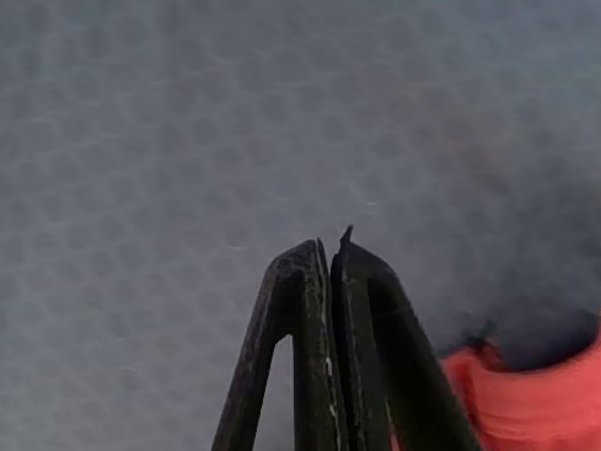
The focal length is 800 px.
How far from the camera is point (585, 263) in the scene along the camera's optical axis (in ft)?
0.58

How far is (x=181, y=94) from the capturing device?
15.6 cm

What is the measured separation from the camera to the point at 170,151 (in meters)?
0.16

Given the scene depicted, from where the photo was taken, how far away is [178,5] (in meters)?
0.15

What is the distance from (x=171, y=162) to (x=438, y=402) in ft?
0.29

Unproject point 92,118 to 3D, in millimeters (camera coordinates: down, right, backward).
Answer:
(-21, -42, -160)

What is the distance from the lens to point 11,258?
0.17 m

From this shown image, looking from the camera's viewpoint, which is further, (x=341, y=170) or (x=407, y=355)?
(x=341, y=170)

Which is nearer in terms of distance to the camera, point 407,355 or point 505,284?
point 407,355

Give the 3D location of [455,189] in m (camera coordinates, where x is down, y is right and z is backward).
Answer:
(-0.007, 0.030, -0.163)

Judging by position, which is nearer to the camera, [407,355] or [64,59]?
[407,355]

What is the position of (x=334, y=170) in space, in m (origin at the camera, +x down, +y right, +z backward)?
(-0.010, 0.006, -0.158)

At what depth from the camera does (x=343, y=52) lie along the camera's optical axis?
152 mm

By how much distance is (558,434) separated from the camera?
6.16 inches

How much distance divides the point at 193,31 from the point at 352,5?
0.096 feet

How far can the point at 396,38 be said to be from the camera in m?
0.15

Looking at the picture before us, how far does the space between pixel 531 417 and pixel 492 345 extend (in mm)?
24

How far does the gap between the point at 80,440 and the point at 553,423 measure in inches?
4.26

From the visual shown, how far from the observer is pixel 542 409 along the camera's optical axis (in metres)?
0.16

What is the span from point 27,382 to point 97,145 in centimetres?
6.0

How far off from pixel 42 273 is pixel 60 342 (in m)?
0.02
